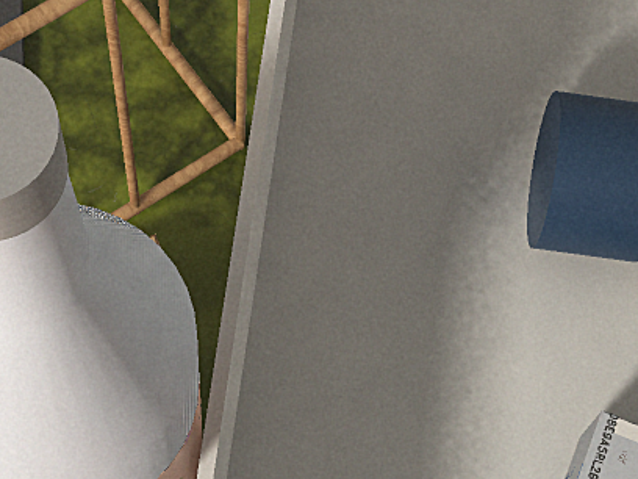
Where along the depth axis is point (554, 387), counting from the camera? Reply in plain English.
I'd estimate 57.4 cm.
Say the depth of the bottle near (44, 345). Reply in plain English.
Roughly 32.9 cm from the viewpoint.
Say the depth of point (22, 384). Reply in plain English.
About 33.6 cm.
